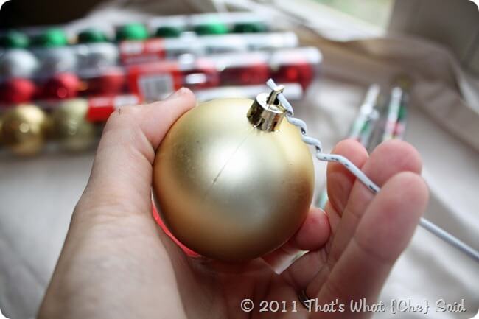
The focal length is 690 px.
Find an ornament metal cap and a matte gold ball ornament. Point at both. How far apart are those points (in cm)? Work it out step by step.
Ornament metal cap: pixel (267, 110), depth ≈ 23.8 cm
Matte gold ball ornament: pixel (233, 177), depth ≈ 23.6 cm
Offset across the image ≈ 2.6 cm
Depth offset = 23.8 − 23.6 = 0.2 cm
Straight-line distance = √(offset across the image² + depth offset²) = √(2.6² + 0.2²) = 2.6 cm
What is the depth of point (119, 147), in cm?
25.6
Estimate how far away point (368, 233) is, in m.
0.231
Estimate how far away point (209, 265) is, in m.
0.279
